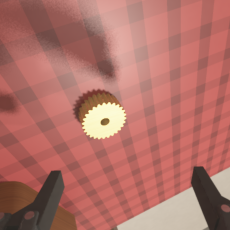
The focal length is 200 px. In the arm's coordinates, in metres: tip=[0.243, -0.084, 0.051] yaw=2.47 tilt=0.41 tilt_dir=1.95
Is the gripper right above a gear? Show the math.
Gear: pixel (100, 111)
Going straight down, the gripper lands at: (100, 118)
Error right in the image ≈ 0.000 m
Error up in the image ≈ 0.008 m
Image right, in the arm's axes = (cos(yaw), sin(yaw)) = (cos(2.47), sin(2.47)) = (-0.783, 0.622)
Image up, in the arm's axes = (-sin(yaw), cos(yaw)) = (-0.622, -0.783)
Move = error right * image right + error up * image up = 0.000 * (-0.783, 0.622) + 0.008 * (-0.622, -0.783) = (-0.005, -0.006) m
Goal = tip + move = (0.243, -0.084) + (-0.005, -0.006) = (0.238, -0.090) m
Length of the move = sqrt((-0.005)^2 + (-0.006)^2) = 0.008 m
Lined up (within 0.02 m)? 0.008 < 0.02, so yes
